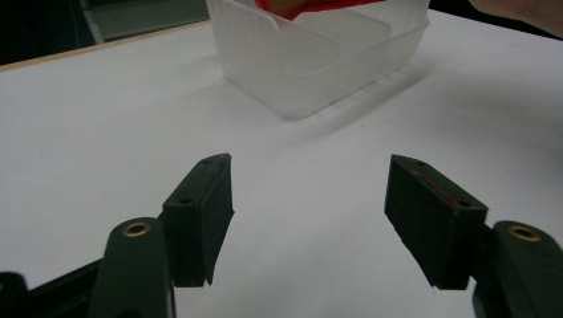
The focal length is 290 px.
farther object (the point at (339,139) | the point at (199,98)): The point at (199,98)
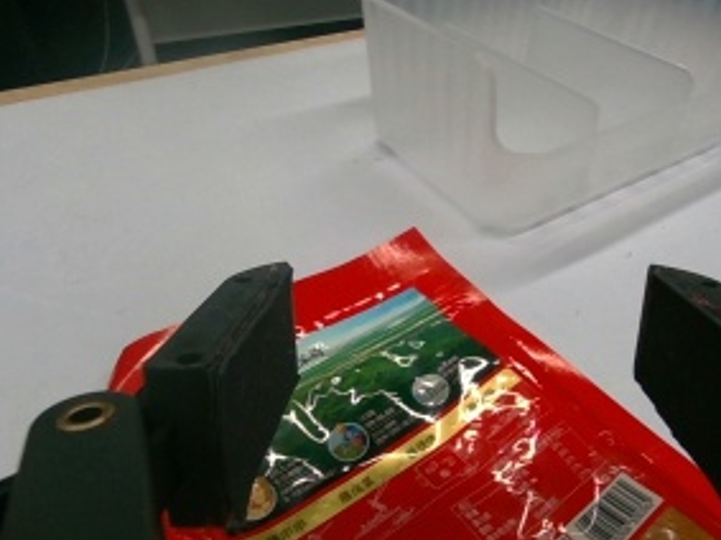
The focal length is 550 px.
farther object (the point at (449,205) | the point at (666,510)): The point at (449,205)
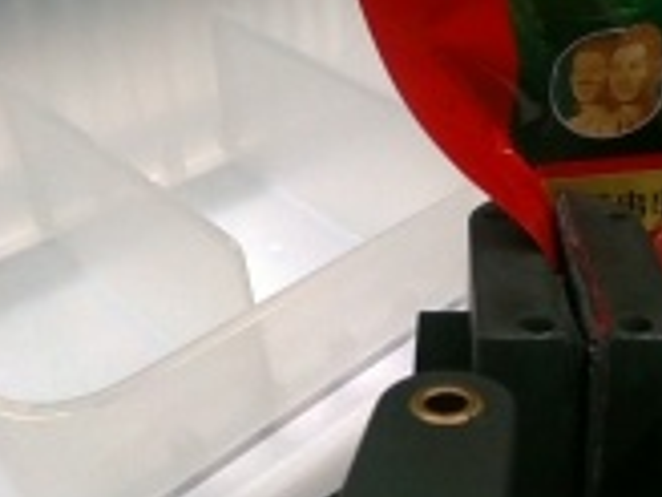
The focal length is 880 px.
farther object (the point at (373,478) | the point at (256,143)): The point at (256,143)
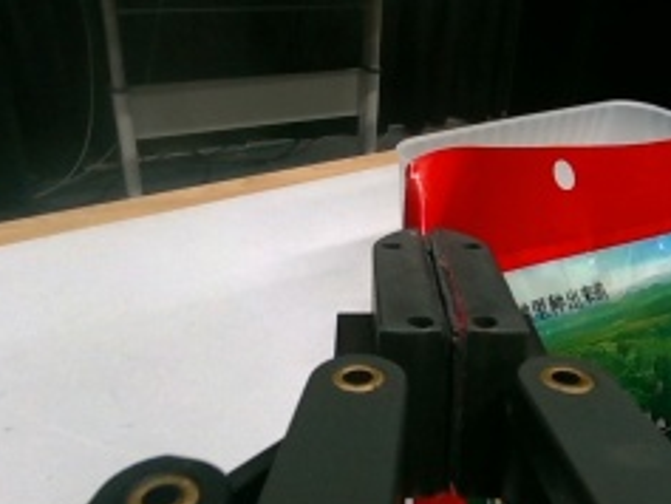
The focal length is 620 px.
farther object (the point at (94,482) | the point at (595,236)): The point at (94,482)
